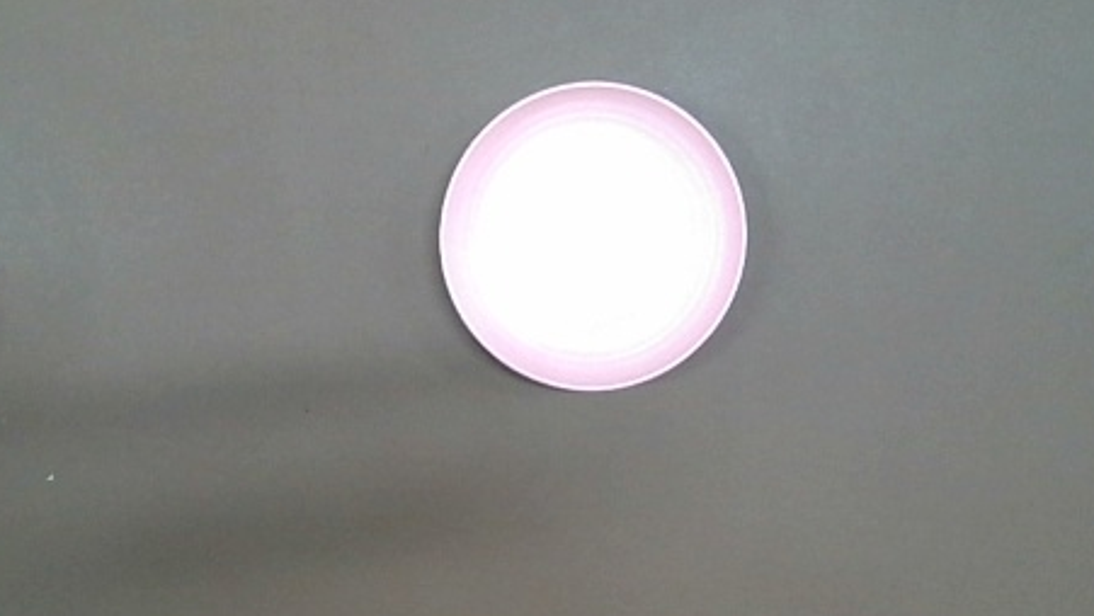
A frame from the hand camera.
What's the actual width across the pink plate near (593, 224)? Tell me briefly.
Maybe 19.8 centimetres.
